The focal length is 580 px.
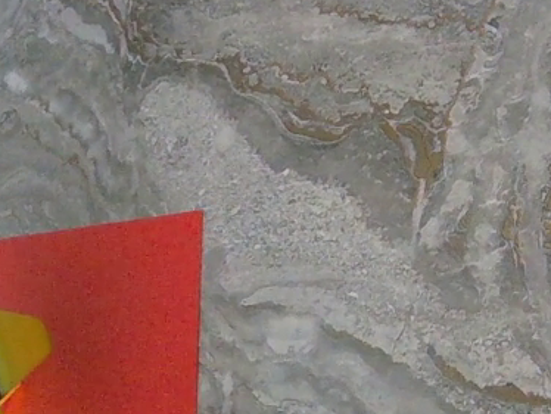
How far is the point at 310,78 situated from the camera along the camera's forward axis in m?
0.237

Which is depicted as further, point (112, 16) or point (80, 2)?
point (80, 2)

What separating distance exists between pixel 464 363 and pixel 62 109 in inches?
10.58

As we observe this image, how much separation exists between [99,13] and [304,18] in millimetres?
152

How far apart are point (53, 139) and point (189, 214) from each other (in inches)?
5.07

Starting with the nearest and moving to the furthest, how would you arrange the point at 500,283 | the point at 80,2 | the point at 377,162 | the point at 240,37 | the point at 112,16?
the point at 500,283
the point at 377,162
the point at 240,37
the point at 112,16
the point at 80,2

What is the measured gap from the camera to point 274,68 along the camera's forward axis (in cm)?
24.9

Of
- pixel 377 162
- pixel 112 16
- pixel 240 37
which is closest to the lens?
pixel 377 162

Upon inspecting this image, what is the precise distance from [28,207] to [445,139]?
10.10 inches

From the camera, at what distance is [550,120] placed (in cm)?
17.9

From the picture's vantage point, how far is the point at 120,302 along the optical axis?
0.284 m

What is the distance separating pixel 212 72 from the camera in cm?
27.2

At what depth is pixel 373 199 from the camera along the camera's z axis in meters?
0.211

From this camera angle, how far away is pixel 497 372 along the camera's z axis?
17.7 cm

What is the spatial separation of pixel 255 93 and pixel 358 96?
0.172 feet

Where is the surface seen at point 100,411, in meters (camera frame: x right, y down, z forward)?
(-0.084, 0.098, 0.279)

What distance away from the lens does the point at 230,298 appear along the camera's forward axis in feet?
0.799

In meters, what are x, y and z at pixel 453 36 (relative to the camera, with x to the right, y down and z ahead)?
(0.063, -0.061, 0.203)

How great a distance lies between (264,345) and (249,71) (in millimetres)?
120

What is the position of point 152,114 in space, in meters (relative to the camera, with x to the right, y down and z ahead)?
(-0.063, -0.048, 0.293)

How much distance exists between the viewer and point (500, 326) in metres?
0.179

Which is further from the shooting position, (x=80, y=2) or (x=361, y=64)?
(x=80, y=2)

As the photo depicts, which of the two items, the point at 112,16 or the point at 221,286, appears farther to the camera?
the point at 112,16
